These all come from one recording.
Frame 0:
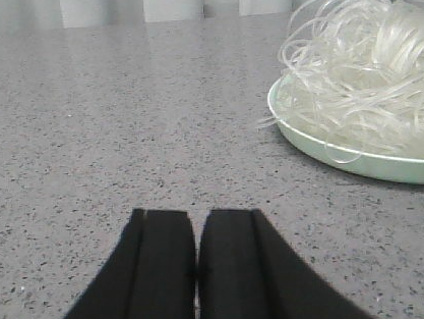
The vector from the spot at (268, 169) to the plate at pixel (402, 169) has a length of 8cm.
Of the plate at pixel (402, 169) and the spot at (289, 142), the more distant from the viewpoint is the spot at (289, 142).
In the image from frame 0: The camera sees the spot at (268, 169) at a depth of 31cm.
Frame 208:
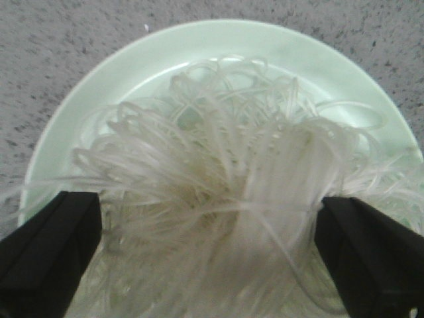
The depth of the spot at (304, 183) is 11cm.
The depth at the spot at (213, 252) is 10cm.
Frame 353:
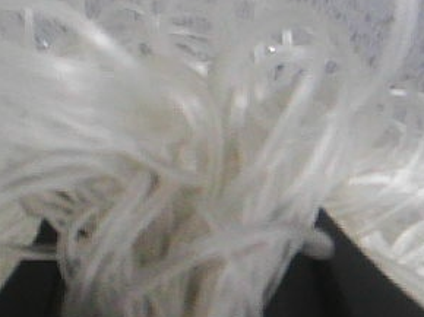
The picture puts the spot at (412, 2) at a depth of 34cm.
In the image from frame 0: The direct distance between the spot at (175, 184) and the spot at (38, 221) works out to 8cm.
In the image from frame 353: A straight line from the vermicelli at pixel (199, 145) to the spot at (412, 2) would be 26cm long.
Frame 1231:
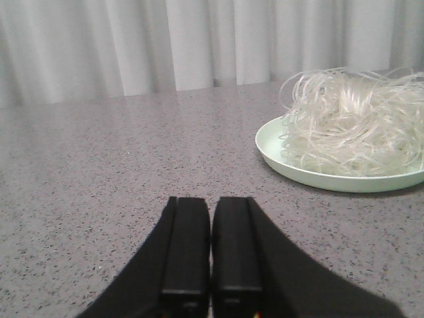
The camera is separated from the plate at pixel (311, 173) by 28cm.
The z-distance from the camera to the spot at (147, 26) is 69cm.
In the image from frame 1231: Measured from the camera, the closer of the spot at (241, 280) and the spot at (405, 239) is the spot at (241, 280).
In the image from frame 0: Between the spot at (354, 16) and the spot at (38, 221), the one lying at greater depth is the spot at (354, 16).
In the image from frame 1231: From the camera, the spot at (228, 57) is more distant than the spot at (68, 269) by 49cm.
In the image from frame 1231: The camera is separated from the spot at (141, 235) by 26cm.
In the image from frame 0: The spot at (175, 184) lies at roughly 30cm from the camera.
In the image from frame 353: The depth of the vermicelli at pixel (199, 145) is 11cm.
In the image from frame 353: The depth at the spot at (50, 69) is 13cm.
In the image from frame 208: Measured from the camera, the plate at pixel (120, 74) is 16cm away.
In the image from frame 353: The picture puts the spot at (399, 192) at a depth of 14cm.
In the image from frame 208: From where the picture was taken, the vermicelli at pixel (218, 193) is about 11cm away.
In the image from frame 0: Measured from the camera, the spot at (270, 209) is 27cm away.
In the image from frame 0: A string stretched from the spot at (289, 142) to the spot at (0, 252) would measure 19cm.
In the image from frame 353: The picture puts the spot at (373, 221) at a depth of 13cm.
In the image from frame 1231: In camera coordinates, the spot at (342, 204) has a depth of 27cm.
